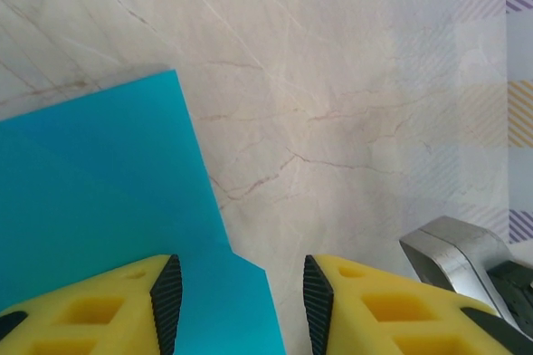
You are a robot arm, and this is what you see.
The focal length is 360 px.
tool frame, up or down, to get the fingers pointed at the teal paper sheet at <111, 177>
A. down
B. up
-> B. up
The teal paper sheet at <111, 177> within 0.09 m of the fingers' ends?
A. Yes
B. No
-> A. Yes
